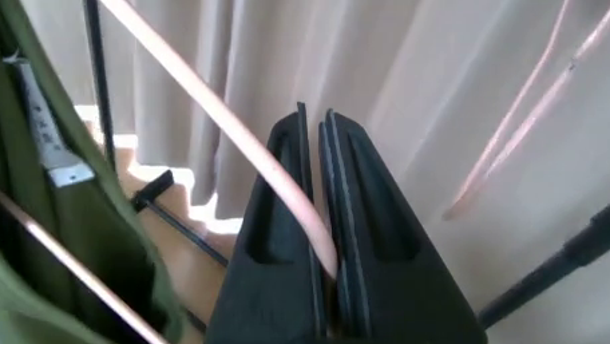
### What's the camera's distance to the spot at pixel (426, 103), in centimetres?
The spot at pixel (426, 103) sits about 62.4 centimetres away.

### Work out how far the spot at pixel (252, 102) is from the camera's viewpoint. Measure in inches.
Roughly 30.7 inches from the viewpoint.

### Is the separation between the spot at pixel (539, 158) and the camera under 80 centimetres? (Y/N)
Y

